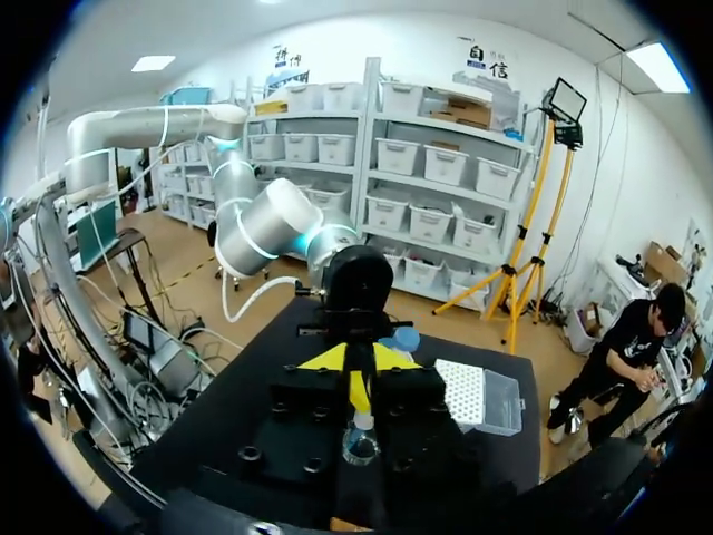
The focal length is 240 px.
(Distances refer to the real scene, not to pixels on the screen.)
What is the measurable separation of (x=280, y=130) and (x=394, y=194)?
57.14 inches

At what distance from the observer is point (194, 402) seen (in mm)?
308

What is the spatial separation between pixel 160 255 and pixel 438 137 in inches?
124.98

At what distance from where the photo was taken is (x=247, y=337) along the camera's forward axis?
4.503ft

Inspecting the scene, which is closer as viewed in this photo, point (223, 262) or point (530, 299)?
point (223, 262)

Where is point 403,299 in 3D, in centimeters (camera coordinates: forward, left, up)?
(189.9, -35.3, -32.0)

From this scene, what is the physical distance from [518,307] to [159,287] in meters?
3.07

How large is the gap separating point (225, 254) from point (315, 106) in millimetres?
1680

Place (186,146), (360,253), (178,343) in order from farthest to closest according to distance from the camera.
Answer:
(186,146), (178,343), (360,253)

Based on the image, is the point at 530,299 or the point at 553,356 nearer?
the point at 553,356

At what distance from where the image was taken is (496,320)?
171.5 centimetres

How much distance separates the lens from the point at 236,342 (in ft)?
4.32

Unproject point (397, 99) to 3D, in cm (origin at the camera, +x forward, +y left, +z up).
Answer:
(126.5, -23.6, 104.6)

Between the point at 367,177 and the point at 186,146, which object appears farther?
the point at 186,146

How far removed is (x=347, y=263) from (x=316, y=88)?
1805 millimetres

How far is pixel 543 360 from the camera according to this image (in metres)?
1.31

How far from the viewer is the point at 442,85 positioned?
45.79 inches

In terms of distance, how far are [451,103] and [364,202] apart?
1029mm

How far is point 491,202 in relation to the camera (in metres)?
1.34

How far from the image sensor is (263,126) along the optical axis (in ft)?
6.80

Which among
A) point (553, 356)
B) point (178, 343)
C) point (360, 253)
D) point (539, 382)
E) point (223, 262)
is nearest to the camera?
point (360, 253)

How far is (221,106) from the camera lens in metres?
0.42

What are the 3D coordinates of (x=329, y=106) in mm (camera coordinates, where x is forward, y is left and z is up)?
(1474, 237, 1146)
